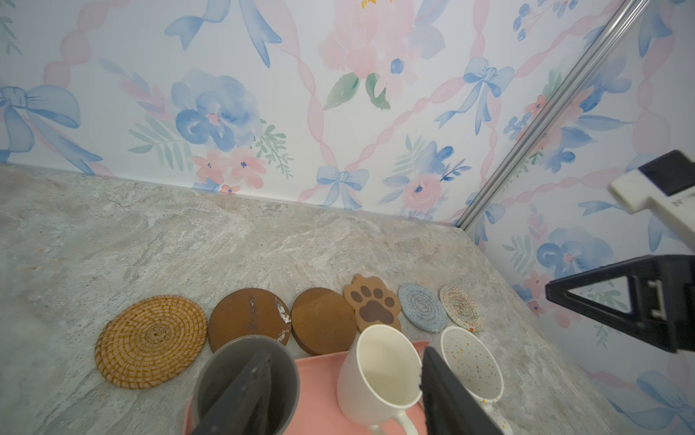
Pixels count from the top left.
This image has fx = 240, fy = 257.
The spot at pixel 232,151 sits 515 mm from the camera.
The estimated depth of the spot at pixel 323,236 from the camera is 550 mm.
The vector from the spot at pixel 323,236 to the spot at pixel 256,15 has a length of 389 mm.
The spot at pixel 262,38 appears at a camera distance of 417 mm.
